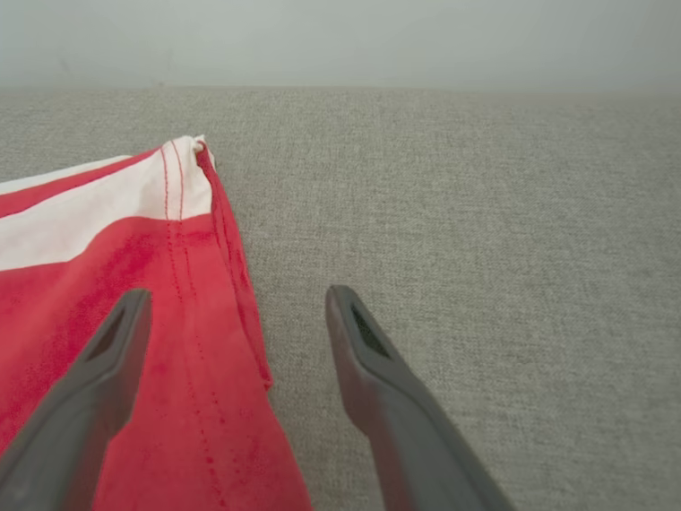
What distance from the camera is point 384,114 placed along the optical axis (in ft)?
0.78

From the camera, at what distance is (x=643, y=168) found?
21.4cm

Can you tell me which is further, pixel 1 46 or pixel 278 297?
pixel 1 46

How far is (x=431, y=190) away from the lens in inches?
7.72

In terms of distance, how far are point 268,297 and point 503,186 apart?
4.35 inches

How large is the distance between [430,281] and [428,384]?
0.130 feet

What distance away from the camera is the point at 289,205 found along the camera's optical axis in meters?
0.19

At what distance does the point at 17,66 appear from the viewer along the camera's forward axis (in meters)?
0.37

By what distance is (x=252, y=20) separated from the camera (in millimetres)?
349

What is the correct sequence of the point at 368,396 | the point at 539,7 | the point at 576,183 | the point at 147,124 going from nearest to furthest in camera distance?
the point at 368,396 < the point at 576,183 < the point at 147,124 < the point at 539,7

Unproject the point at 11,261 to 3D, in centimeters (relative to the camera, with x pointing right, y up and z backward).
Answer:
(-12.3, -0.1, -14.5)

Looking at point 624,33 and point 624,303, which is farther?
point 624,33

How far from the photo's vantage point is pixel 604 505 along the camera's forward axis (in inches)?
4.82

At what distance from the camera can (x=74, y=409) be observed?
0.214ft

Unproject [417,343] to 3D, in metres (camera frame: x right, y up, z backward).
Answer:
(0.024, -0.029, -0.147)

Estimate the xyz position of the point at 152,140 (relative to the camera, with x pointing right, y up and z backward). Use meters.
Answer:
(-0.096, 0.060, -0.219)

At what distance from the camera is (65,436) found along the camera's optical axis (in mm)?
61

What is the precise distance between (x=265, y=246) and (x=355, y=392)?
9.4 centimetres

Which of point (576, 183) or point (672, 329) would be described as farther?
point (576, 183)

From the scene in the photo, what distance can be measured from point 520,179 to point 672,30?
25.5 cm

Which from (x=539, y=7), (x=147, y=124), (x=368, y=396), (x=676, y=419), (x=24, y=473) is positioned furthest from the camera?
(x=539, y=7)

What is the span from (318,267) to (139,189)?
7.7 cm

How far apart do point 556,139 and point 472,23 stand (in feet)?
0.57
